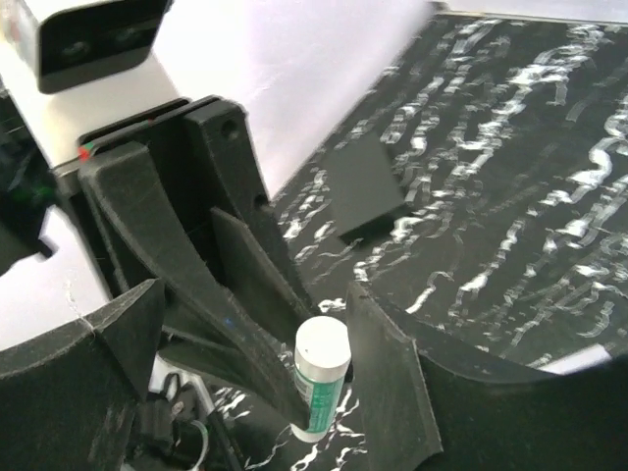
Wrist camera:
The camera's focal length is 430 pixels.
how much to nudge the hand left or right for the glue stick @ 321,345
About 2.4 centimeters to the right, I think.
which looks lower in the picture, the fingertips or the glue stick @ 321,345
In the picture, the glue stick @ 321,345 appears lower than the fingertips.
